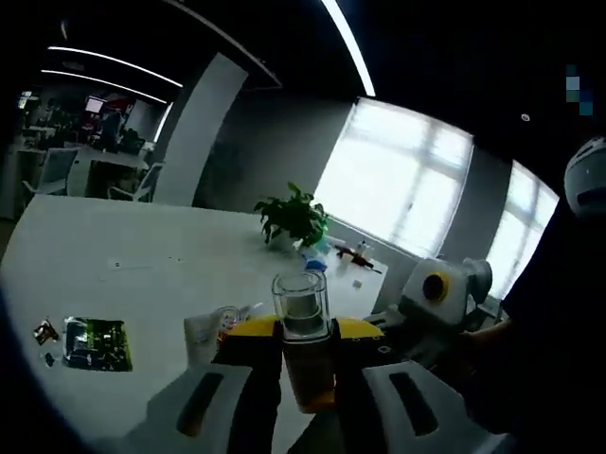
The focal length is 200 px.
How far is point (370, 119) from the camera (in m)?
2.451
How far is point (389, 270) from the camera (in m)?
2.278
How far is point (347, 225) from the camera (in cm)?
253.6
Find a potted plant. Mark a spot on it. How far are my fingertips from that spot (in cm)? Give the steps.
Where the fingertips would meet: at (302, 304), depth ≈ 12.4 cm
Potted plant: at (294, 218), depth ≈ 104.9 cm
Forward = object depth - fingertip depth = 104.9 - 12.4 = 92.5 cm
Right of the fingertips ≈ -6.5 cm
Down from the fingertips ≈ -9.8 cm
Straight-line distance = sqrt(forward^2 + right^2 + down^2) = sqrt(92.5^2 + (-6.5)^2 + (-9.8)^2) = 93.2 cm
